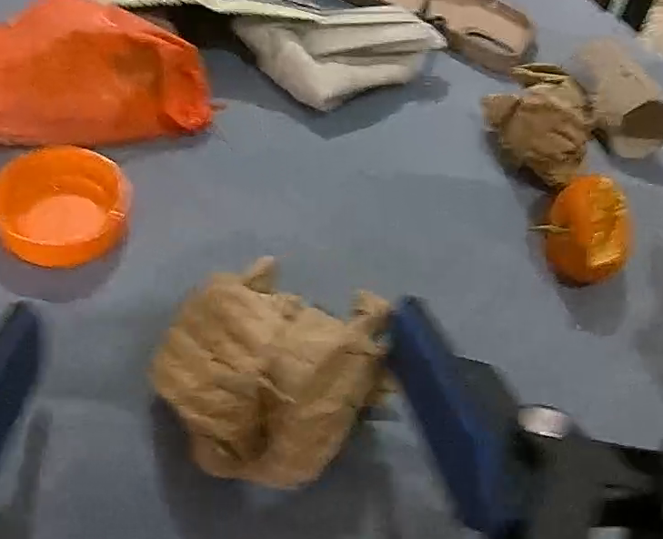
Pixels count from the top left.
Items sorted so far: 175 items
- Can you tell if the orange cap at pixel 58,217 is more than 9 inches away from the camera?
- no
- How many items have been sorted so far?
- So far, 175 items have been sorted.
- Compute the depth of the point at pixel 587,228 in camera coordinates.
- ~7.1 inches
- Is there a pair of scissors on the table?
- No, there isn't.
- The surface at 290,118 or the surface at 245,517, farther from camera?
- the surface at 290,118
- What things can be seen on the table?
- There are crumpled brown paper wads, an orange cap, an orange bag, a folded white cloth or napkin, a cardboard tube and a damaged orange fruit or vegetable.
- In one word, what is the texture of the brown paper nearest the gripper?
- Crumpled
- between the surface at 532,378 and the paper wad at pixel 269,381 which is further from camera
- the surface at 532,378
